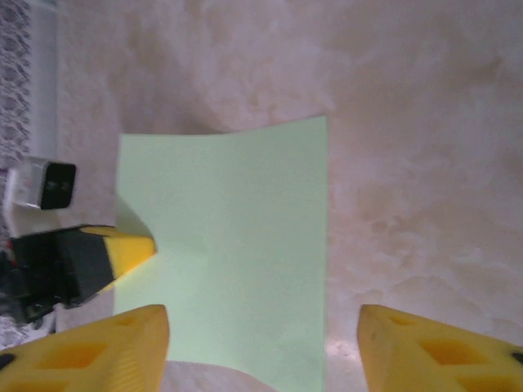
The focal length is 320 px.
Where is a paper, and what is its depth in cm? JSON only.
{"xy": [231, 206], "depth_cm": 27.2}
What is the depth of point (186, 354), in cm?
27.6
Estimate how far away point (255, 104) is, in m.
0.252
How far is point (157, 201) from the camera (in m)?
0.286
